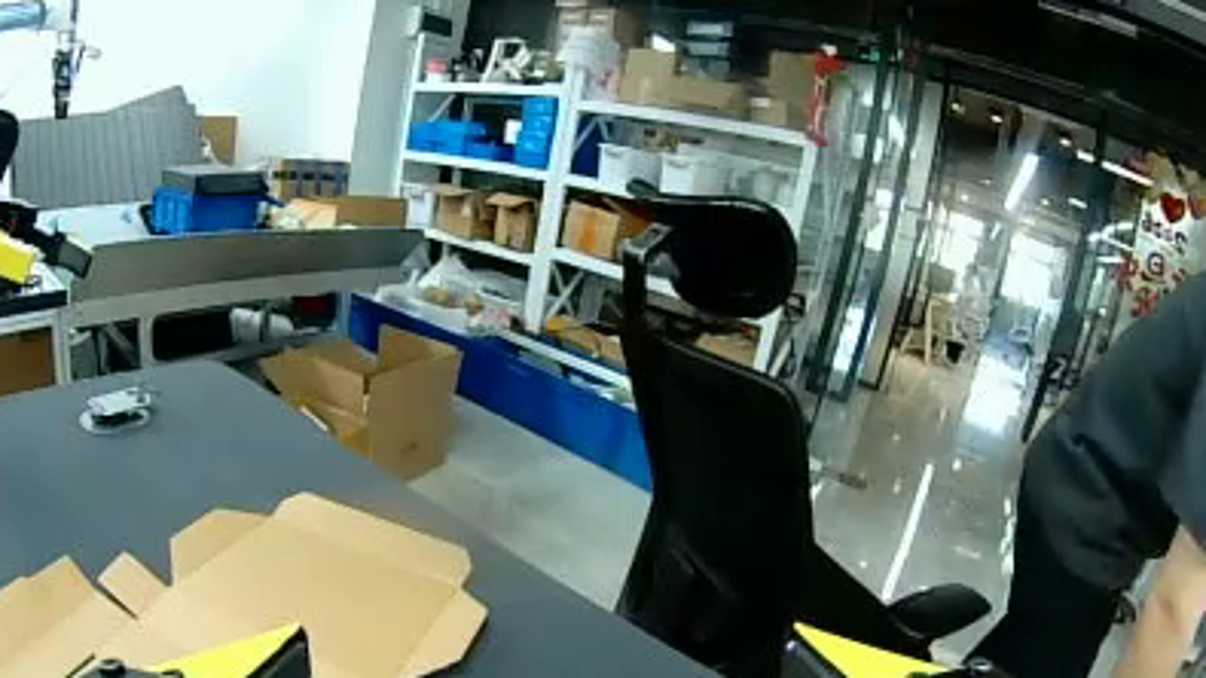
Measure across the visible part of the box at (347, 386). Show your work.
Physical size ≈ 66.3 cm
Edges: (265, 361), (449, 418)
Apparent size = √((449 - 265)² + (418 - 361)²) = 193 px
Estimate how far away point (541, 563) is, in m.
1.845
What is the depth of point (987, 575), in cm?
218.9
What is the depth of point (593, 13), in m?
2.784
